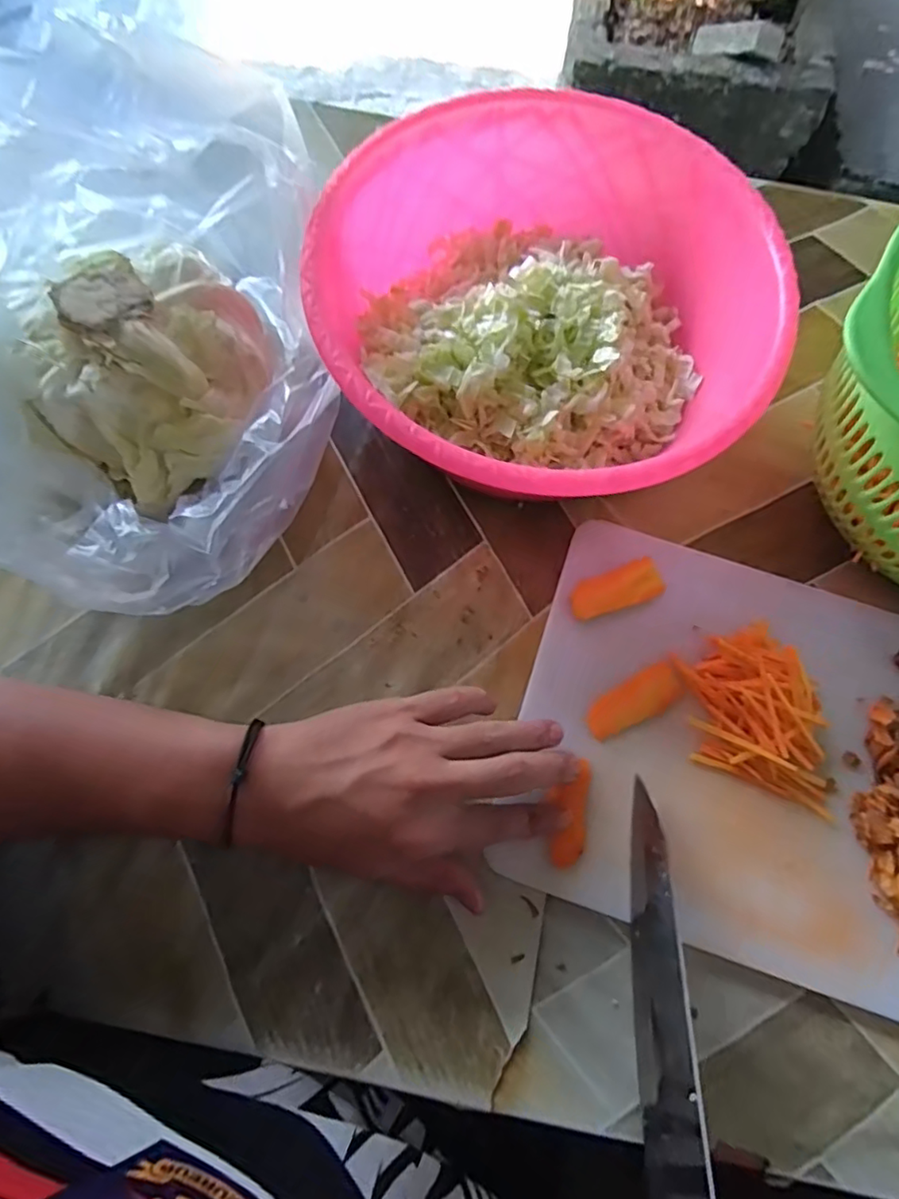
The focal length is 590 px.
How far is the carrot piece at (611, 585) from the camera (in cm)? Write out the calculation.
Edges: (569, 605), (660, 575)
Real span: about 5.4 cm
Span in the image = sqrt((660 - 569)^2 + (605 - 575)^2) = 96 px
Depth = focal length * real span / span in the image = 590 * 5.4 / 96 = 33.2 cm
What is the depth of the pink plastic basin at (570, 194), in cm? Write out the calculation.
Edges: (301, 294), (800, 294)
Real span: about 28.2 cm
Span in the image = 800 - 301 = 499 px
Depth = focal length * real span / span in the image = 590 * 28.2 / 499 = 33.3 cm
